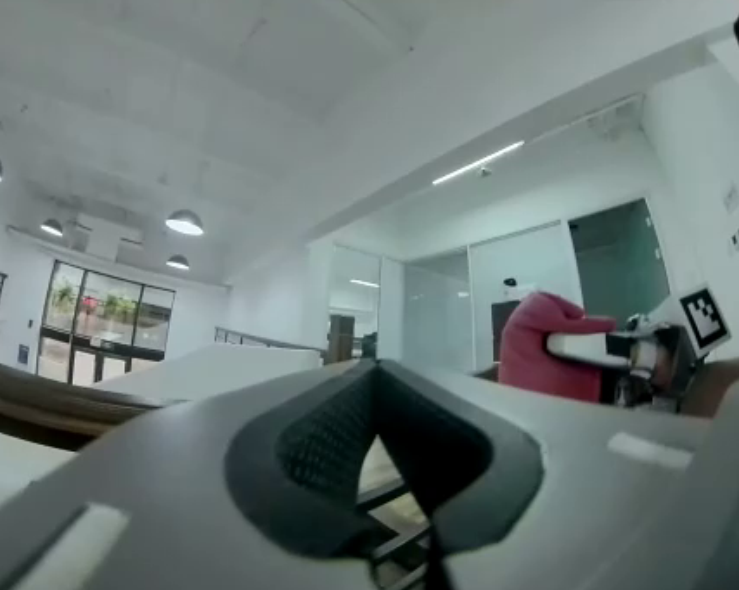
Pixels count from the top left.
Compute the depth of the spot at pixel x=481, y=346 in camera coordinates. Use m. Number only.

2.966

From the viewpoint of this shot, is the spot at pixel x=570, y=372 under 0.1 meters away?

Nope

